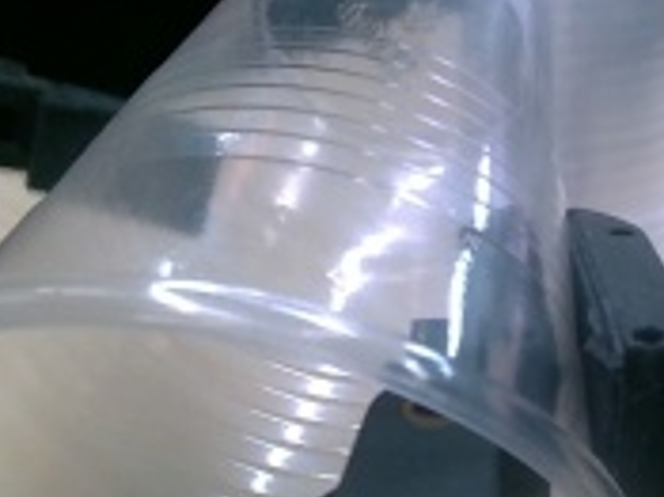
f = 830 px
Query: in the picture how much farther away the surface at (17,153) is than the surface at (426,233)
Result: Close to 0.102 meters.
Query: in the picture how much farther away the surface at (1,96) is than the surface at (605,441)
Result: Close to 0.102 meters.
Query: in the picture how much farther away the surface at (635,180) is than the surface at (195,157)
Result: Close to 0.104 meters.
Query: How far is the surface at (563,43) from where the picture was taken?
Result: Estimated at 0.179 meters.
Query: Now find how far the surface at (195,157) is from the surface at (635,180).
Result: Around 0.135 meters, point to point.
